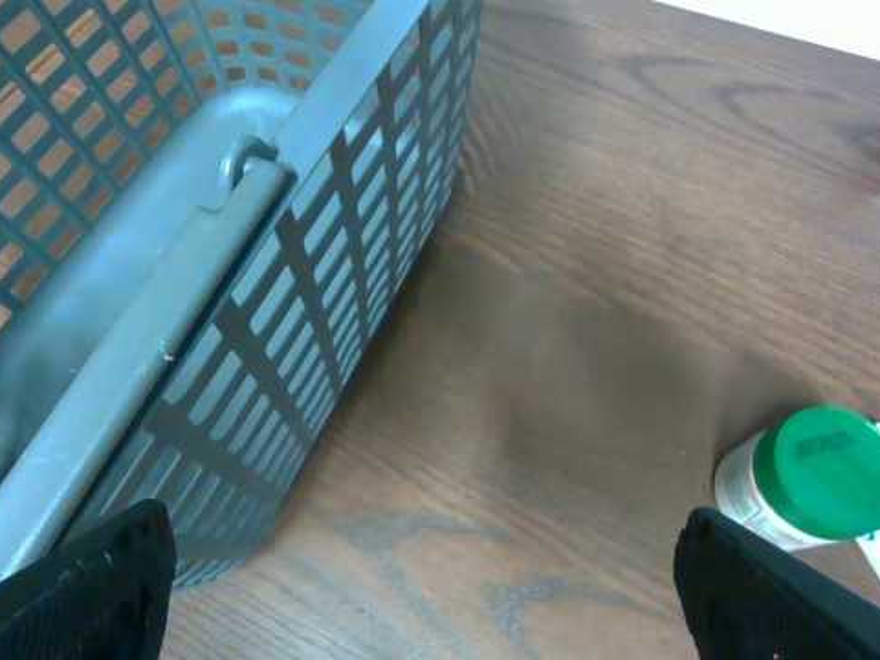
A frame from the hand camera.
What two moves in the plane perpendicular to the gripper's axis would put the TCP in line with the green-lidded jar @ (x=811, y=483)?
19.4 cm to the right and 12.7 cm down
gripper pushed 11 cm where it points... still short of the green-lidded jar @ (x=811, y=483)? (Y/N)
Y
